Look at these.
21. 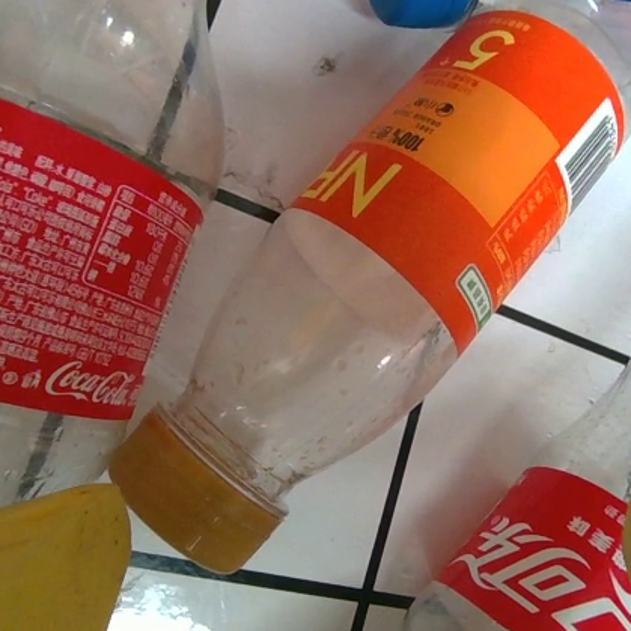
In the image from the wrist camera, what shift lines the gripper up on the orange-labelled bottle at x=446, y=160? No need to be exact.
The lateral and vertical move bringing the gripper in line with the orange-labelled bottle at x=446, y=160 is 0.02 m to the right and 0.04 m up.
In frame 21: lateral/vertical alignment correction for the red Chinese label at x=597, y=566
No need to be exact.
In the wrist camera view, aligning the jaws with the red Chinese label at x=597, y=566 takes a move of 0.06 m to the right and 0.06 m down.
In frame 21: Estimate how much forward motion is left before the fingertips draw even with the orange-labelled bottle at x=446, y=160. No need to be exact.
Only counting the approach direction, the orange-labelled bottle at x=446, y=160 is forward of the fingertip plane by 0.07 m.
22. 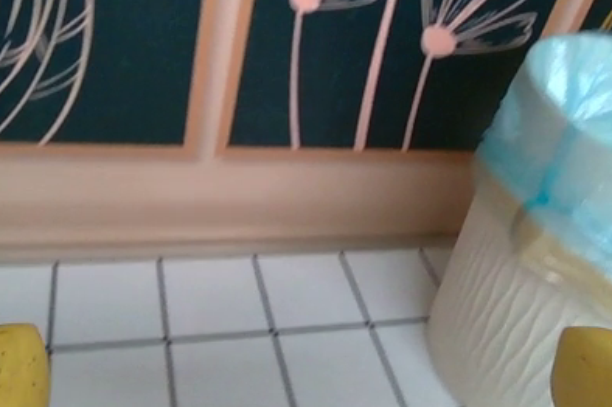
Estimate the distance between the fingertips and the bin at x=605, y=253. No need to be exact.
Measured from the fingertips, the bin at x=605, y=253 is 0.35 m away.
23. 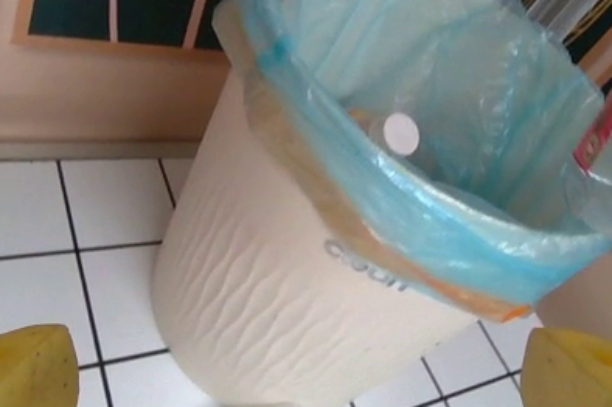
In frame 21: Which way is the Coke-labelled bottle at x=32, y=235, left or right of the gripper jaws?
To reach the Coke-labelled bottle at x=32, y=235, the hand has to go left.
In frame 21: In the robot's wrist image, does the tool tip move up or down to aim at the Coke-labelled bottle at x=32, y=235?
Pointing the TCP at the Coke-labelled bottle at x=32, y=235 means moving it in the image up.
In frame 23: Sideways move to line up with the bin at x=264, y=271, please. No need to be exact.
The sideways correction needed to align the end effector with the bin at x=264, y=271 is 0.02 m to the left.
